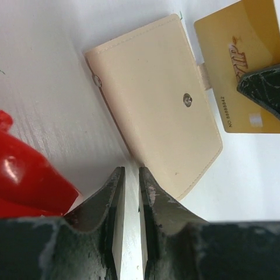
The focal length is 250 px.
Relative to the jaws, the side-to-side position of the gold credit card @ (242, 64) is 7 cm right.
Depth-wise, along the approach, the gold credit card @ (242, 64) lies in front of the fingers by 6 cm.
